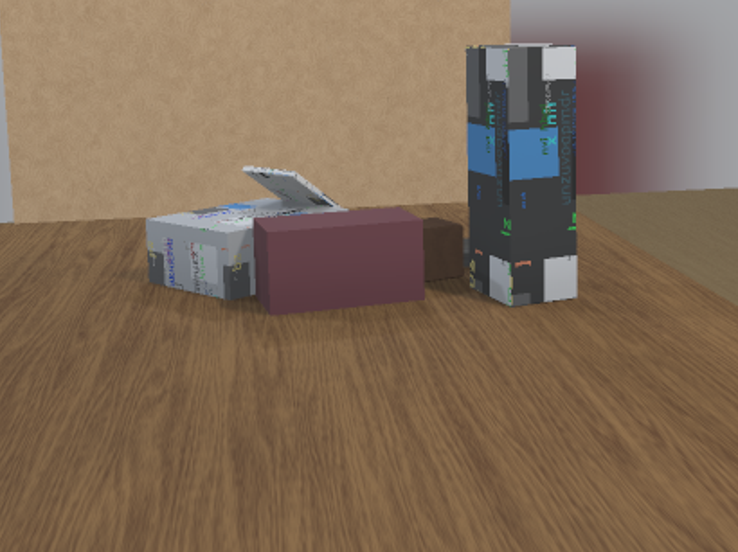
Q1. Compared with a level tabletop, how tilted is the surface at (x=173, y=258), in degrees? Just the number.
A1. 90

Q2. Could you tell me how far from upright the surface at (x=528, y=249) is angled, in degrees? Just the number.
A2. 0

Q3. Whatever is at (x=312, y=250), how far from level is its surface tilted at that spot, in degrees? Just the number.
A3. 90

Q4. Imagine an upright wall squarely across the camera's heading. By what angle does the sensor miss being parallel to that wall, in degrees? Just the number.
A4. 13

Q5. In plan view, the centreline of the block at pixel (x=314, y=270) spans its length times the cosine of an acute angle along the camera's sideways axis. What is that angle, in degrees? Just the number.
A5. 15

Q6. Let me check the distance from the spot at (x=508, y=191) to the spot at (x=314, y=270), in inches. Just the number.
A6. 4.8

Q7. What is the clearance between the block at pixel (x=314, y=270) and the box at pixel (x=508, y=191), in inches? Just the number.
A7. 1.4

